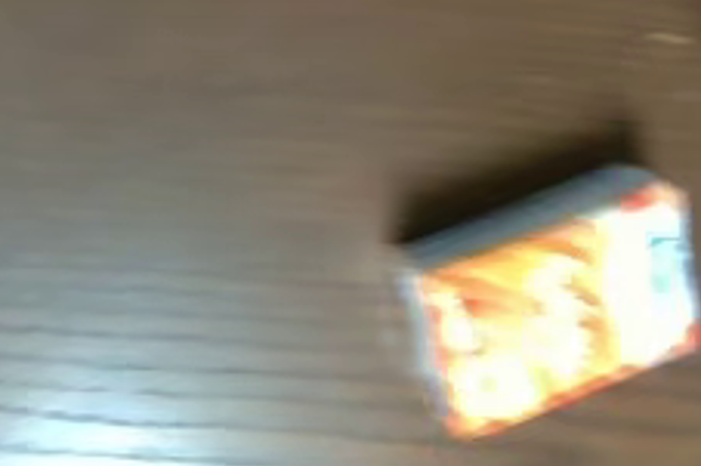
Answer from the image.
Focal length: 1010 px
Q1. Give your best guess for how wide the small orange packet at (x=554, y=303) is. [metres] Roughly is fine. Answer in JSON.
A1. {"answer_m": 0.05}

Q2. Estimate depth: the small orange packet at (x=554, y=303). [metres] Roughly is fine. Answer in JSON.
A2. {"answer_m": 0.26}

Q3. Next: overall length of the small orange packet at (x=554, y=303). [metres] Roughly is fine. Answer in JSON.
A3. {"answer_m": 0.08}

